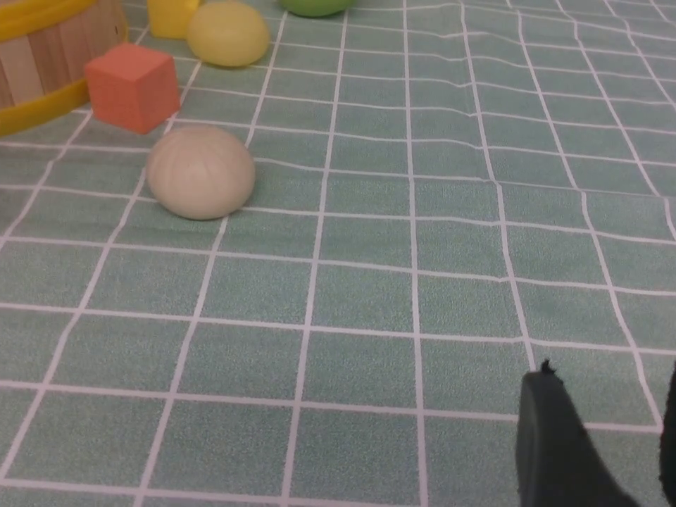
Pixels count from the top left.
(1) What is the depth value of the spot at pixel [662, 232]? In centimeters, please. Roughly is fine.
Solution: ~30 cm
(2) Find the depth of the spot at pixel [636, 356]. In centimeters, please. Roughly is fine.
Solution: ~25 cm
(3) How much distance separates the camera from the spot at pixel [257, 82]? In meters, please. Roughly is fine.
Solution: ~0.44 m
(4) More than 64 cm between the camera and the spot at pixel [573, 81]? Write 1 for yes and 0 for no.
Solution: 0
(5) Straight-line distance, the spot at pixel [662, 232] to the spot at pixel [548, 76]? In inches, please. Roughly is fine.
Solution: ~7 in
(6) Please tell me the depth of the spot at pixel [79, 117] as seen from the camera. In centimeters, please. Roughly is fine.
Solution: ~39 cm
